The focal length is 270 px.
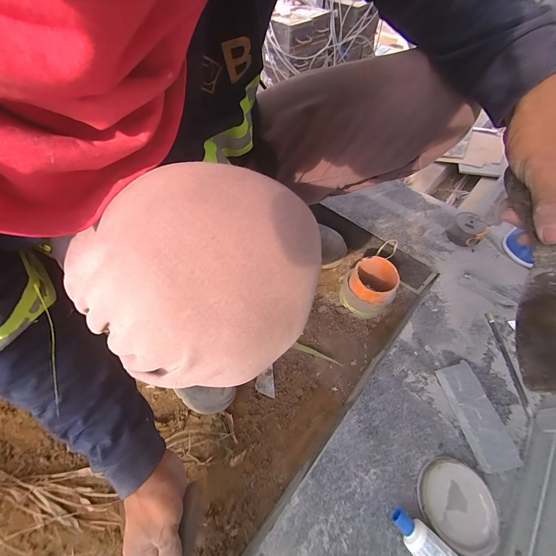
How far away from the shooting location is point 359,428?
37.9cm

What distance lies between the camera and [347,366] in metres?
0.523

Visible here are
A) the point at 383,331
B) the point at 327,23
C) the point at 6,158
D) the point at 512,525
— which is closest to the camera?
the point at 6,158

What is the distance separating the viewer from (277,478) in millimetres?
438

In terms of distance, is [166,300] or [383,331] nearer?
[166,300]

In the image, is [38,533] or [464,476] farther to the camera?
[38,533]

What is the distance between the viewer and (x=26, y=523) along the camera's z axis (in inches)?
15.66

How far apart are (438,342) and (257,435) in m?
0.344

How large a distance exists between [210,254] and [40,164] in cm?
8.6

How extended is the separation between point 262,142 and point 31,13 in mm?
298

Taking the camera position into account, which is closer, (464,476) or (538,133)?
(538,133)

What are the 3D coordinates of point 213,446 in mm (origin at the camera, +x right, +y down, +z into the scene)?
(-109, 283, 464)

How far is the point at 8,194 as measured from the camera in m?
0.130

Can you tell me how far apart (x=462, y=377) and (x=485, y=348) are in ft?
0.295

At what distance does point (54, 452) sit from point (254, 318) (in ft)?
1.679

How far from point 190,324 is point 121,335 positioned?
5.1cm

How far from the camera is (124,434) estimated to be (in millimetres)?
306

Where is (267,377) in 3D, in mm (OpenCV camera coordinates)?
(-20, 184, 504)

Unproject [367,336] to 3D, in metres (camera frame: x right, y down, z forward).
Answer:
(0.184, 0.119, 0.549)

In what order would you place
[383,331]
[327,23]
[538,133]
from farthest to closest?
1. [327,23]
2. [383,331]
3. [538,133]

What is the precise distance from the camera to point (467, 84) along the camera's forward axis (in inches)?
9.07

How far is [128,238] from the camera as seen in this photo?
0.117 metres

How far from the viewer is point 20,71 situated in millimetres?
86
